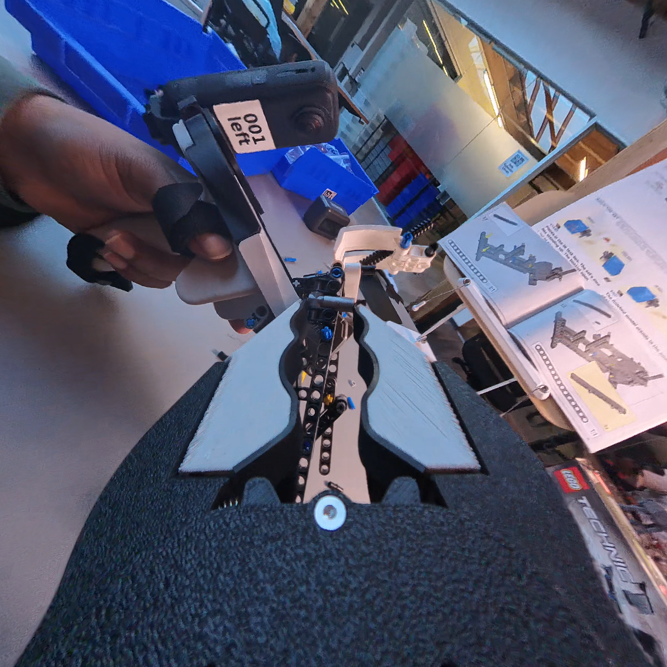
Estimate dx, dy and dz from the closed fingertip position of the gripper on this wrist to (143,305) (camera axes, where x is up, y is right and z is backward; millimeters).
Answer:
(9, -159, -82)

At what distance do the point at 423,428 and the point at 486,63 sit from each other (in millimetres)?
5818

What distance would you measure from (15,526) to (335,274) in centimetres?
19.6

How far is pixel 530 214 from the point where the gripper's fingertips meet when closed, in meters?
0.488

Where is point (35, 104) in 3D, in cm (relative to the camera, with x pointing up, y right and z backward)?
(11.3, -14.7, -13.8)

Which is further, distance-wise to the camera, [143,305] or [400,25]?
[400,25]

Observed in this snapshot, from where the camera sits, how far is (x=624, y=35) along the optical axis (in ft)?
9.224

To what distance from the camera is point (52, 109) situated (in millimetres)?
141

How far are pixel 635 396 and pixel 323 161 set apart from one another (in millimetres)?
628

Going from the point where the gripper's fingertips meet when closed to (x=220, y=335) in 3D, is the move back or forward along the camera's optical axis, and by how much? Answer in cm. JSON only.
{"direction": "forward", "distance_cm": 11.9}

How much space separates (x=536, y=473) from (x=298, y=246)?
474 mm

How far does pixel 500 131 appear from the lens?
11.976ft

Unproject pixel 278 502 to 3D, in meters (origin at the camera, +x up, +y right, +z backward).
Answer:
(-0.034, -0.011, -0.056)

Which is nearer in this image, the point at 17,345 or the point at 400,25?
the point at 17,345

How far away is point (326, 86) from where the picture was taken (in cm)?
17.2

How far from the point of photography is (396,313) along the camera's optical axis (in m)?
0.635

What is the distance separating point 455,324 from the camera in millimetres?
3878

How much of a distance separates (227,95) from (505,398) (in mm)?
2173

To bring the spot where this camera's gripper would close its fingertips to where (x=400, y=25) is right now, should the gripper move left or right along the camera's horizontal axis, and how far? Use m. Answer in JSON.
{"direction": "right", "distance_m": 1.088}

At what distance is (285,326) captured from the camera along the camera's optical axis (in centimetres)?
11.2

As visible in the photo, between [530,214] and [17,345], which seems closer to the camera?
[17,345]

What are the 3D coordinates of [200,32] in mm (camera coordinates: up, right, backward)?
(478, -211, -444)

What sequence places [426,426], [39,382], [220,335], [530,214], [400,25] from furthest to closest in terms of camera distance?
[400,25], [530,214], [220,335], [39,382], [426,426]

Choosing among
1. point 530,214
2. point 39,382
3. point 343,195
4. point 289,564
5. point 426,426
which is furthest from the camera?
point 343,195

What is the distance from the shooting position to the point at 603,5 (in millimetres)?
2908

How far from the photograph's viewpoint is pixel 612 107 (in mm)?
2874

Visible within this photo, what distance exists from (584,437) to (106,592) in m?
0.512
